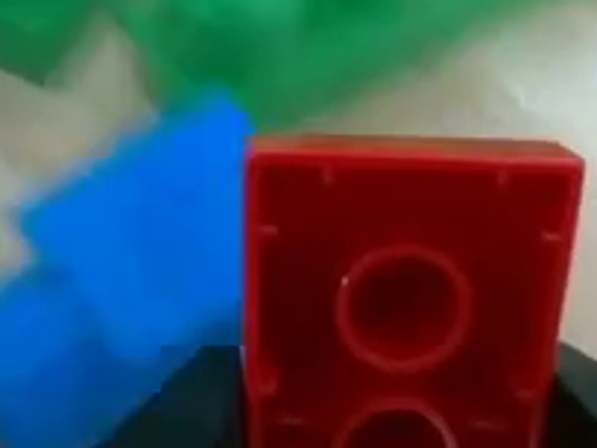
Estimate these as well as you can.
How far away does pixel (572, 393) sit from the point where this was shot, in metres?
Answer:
0.089
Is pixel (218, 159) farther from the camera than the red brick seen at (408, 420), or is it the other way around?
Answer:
pixel (218, 159)
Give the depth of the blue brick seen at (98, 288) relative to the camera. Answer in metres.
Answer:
0.133
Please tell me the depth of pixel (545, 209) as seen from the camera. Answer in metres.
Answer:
0.086
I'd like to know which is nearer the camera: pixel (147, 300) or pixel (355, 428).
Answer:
pixel (355, 428)
